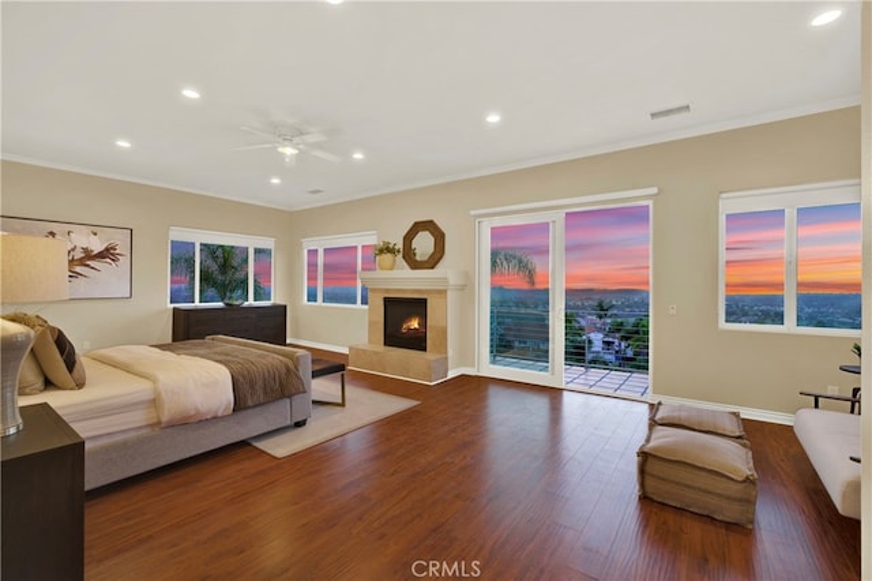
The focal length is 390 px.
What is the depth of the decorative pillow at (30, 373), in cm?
230.9
